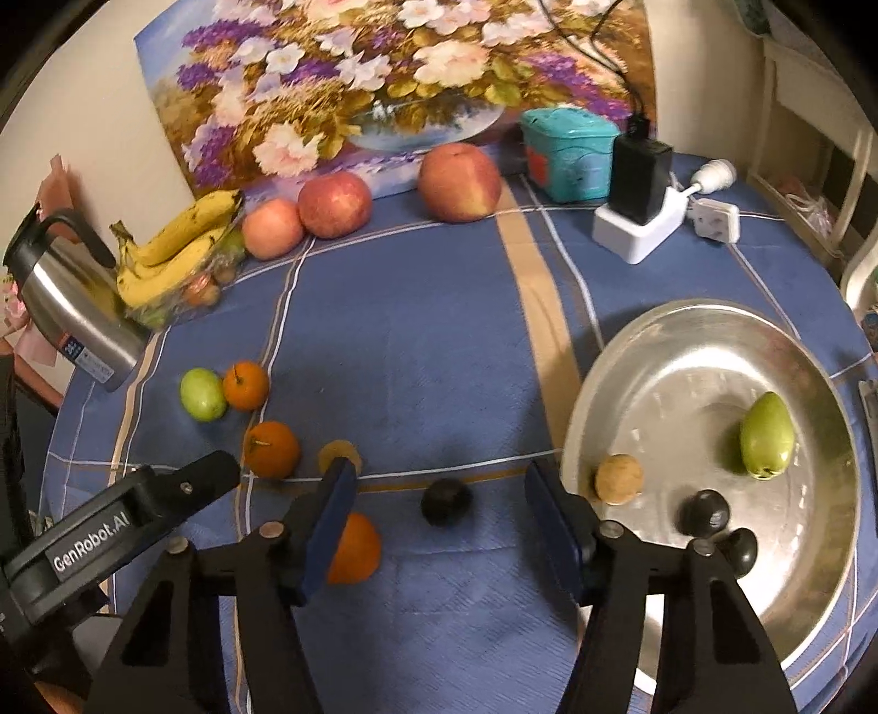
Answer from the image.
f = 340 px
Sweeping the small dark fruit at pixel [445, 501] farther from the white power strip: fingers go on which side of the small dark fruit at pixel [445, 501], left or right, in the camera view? right
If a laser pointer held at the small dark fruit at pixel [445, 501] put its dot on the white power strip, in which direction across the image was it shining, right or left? right
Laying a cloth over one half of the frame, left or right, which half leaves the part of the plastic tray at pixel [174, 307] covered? left
